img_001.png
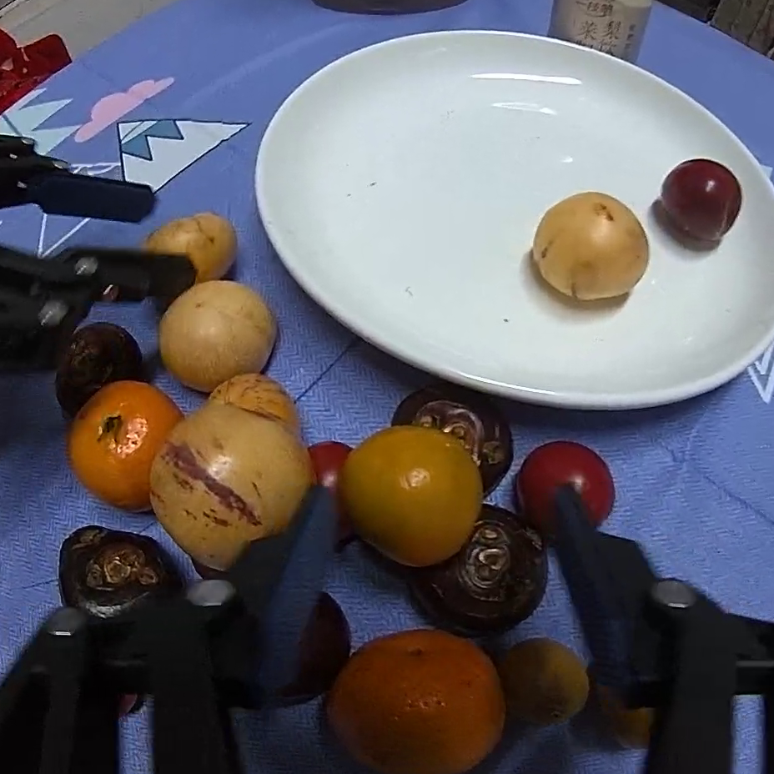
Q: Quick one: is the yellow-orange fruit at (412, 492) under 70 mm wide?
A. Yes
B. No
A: A.
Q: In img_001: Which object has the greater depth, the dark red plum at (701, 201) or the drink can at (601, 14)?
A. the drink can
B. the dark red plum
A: A.
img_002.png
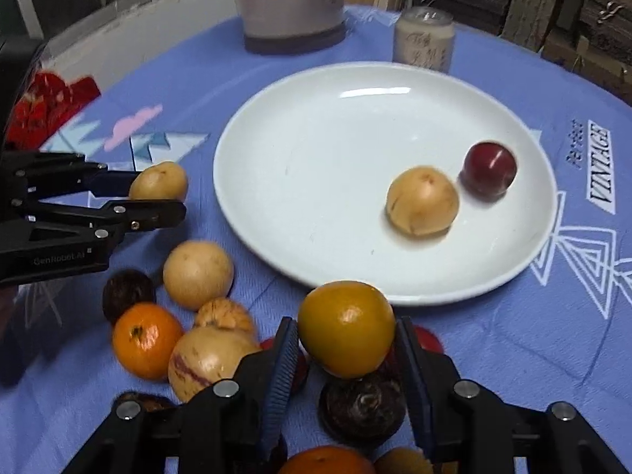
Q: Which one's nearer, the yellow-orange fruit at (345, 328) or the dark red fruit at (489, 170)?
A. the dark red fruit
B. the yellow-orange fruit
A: B.
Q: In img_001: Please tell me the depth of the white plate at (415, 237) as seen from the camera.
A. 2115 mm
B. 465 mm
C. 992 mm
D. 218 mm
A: D.
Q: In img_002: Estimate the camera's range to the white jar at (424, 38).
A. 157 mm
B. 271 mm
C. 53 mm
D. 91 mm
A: B.
